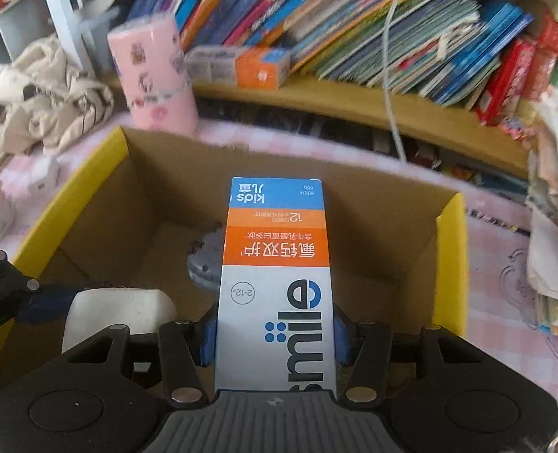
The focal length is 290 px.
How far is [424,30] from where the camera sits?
27.4cm

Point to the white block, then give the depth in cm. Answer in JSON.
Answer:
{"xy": [116, 311], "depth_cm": 12.1}

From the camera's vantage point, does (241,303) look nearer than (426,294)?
Yes

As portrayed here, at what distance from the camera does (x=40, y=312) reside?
10.4cm

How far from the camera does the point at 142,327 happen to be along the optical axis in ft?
0.391

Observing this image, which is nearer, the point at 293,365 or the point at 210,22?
the point at 293,365

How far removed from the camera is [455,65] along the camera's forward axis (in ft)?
0.965

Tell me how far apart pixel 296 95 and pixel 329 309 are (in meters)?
0.312

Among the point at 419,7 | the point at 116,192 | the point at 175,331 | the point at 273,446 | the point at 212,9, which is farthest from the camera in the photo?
the point at 212,9

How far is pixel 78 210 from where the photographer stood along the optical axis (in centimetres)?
17.4

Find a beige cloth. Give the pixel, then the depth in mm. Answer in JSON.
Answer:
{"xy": [49, 92], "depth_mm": 350}

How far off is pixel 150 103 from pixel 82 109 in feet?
0.643

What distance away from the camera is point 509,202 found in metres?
0.299

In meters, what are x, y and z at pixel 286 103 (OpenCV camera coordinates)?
(0.010, -0.159, 0.361)

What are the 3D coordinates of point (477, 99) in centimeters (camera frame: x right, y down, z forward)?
(28.3, -18.4, 32.6)

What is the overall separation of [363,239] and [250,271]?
0.113 metres

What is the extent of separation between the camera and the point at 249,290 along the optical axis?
0.121m

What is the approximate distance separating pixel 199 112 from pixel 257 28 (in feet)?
0.501

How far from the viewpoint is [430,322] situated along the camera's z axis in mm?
132
